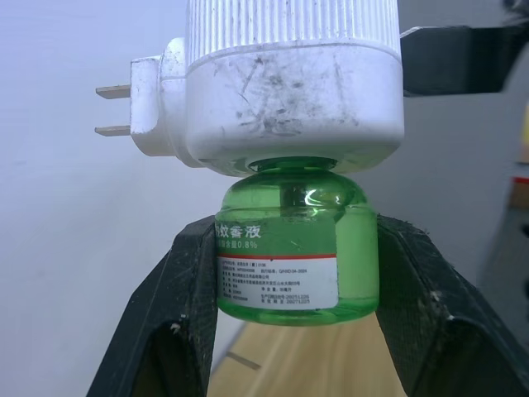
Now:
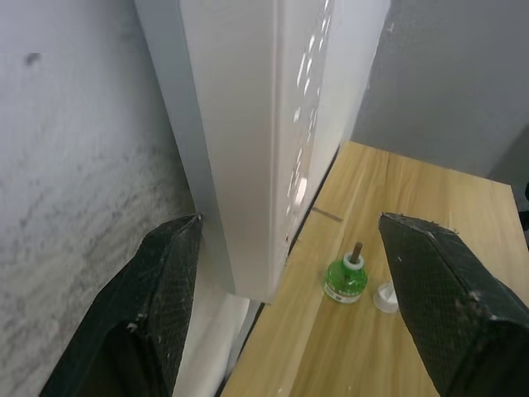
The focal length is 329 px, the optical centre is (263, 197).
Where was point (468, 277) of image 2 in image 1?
on the gripper
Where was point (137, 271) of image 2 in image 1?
on the gripper
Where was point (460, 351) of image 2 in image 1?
on the gripper
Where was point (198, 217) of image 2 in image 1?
moved
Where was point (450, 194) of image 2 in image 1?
hidden
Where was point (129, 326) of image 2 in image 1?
on the gripper
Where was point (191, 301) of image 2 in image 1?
on the gripper
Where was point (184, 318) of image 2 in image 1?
on the gripper
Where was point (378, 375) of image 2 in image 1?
out of view
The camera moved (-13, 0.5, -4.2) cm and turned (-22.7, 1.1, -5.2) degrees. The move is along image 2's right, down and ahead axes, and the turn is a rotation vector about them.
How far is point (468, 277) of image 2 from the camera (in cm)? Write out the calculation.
Same point in image 1: it moves with the camera, so can't triangulate
Estimated depth ≈ 6.2 cm
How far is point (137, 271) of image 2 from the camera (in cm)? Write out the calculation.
Same point in image 1: it moves with the camera, so can't triangulate
Estimated depth ≈ 6.5 cm
